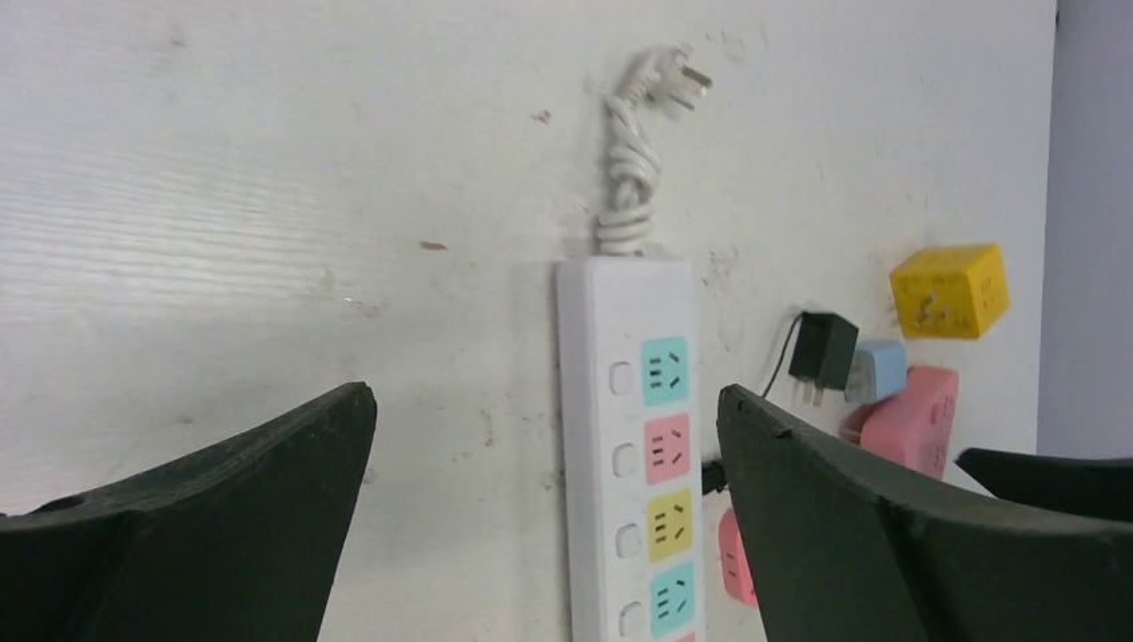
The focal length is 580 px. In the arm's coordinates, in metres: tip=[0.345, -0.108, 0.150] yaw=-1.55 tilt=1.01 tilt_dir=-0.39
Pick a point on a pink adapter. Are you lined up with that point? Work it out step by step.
Pink adapter: at (906, 431)
Where the gripper would land if lowered straight down: (391, 364)
Gap right in the image ~ 0.369 m
Gap up in the image ~ -0.056 m
Image right, in the arm's axes = (cos(yaw), sin(yaw)) = (cos(-1.55), sin(-1.55)) = (0.021, -1.000)
Image up, in the arm's axes = (-sin(yaw), cos(yaw)) = (1.000, 0.021)
Move = gap right * image right + gap up * image up = 0.369 * (0.021, -1.000) + (-0.056) * (1.000, 0.021) = (-0.048, -0.370) m
Target = tip + move = (0.345, -0.108) + (-0.048, -0.370) = (0.297, -0.478) m
Length of the move = sqrt((-0.048)**2 + (-0.370)**2) = 0.373 m
Lined up (within 0.02 m)? 0.373 >= 0.02, so no
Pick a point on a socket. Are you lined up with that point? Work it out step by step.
Socket: at (667, 431)
Where the gripper would land if lowered straight down: (391, 364)
Gap right in the image ~ 0.138 m
Gap up in the image ~ -0.037 m
Image right, in the arm's axes = (cos(yaw), sin(yaw)) = (cos(-1.55), sin(-1.55)) = (0.021, -1.000)
Image up, in the arm's axes = (-sin(yaw), cos(yaw)) = (1.000, 0.021)
Move = gap right * image right + gap up * image up = 0.138 * (0.021, -1.000) + (-0.037) * (1.000, 0.021) = (-0.034, -0.139) m
Target = tip + move = (0.345, -0.108) + (-0.034, -0.139) = (0.311, -0.247) m
Length of the move = sqrt((-0.034)**2 + (-0.139)**2) = 0.143 m
Lined up (within 0.02 m)? 0.143 >= 0.02, so no
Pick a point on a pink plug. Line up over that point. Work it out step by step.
Pink plug: at (734, 581)
Where the gripper would land if lowered straight down: (391, 364)
Gap right in the image ~ 0.230 m
Gap up in the image ~ -0.151 m
Image right, in the arm's axes = (cos(yaw), sin(yaw)) = (cos(-1.55), sin(-1.55)) = (0.021, -1.000)
Image up, in the arm's axes = (-sin(yaw), cos(yaw)) = (1.000, 0.021)
Move = gap right * image right + gap up * image up = 0.230 * (0.021, -1.000) + (-0.151) * (1.000, 0.021) = (-0.146, -0.233) m
Target = tip + move = (0.345, -0.108) + (-0.146, -0.233) = (0.199, -0.341) m
Length of the move = sqrt((-0.146)**2 + (-0.233)**2) = 0.275 m
Lined up before the move (within 0.02 m)? 0.275 >= 0.02, so no
